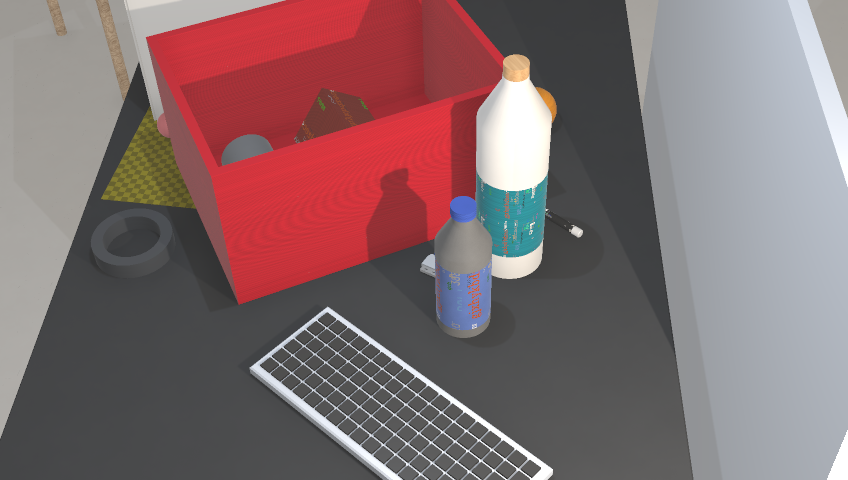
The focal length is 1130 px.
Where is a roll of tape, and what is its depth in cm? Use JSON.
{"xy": [134, 262], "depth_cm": 145.8}
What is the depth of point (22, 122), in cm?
284.4
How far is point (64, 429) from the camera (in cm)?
130.6
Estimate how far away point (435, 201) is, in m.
1.460
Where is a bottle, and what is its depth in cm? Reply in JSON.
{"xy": [513, 170], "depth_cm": 131.9}
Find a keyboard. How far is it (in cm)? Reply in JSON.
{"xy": [387, 408], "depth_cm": 129.9}
